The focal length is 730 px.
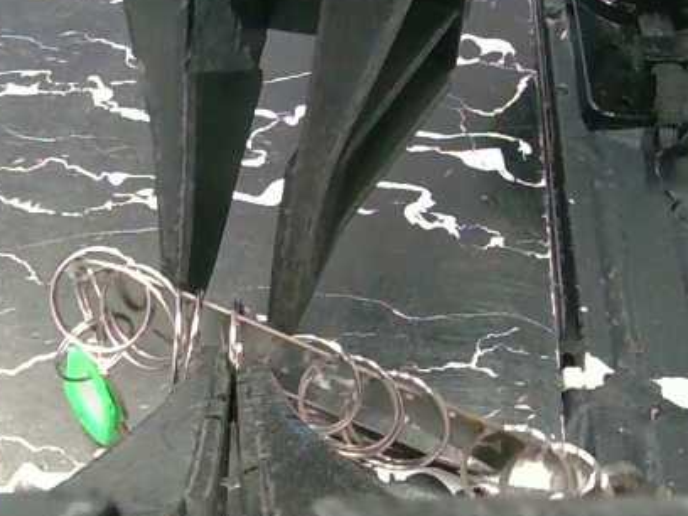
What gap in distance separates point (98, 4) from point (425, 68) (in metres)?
0.264

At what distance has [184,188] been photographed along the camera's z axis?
0.149 meters

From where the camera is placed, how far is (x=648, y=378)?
0.861 feet

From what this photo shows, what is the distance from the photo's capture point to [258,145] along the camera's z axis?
0.317 metres

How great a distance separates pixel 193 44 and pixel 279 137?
185 mm

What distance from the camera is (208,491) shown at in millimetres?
78

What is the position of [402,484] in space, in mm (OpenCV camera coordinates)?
(17, 69, 224)

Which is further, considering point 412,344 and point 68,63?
point 68,63

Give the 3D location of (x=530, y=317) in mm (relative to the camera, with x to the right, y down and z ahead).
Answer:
(66, 22, 272)

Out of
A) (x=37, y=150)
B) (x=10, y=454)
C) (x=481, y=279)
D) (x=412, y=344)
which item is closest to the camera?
(x=10, y=454)

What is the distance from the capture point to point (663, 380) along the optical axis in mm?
263

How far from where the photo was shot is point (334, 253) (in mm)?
282

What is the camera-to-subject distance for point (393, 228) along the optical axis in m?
0.293

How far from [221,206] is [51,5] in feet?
0.880

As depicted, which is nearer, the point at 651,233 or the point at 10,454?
the point at 10,454

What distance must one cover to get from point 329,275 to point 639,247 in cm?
12.3

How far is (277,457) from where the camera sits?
8.6 centimetres

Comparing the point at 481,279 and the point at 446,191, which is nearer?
the point at 481,279

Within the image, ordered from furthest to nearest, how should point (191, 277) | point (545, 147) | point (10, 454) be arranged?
point (545, 147) → point (10, 454) → point (191, 277)

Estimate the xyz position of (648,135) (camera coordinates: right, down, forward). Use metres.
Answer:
(0.132, -0.053, 0.341)

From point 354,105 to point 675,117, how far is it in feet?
0.779

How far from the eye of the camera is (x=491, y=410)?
0.808 feet

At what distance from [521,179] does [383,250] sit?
0.072 meters
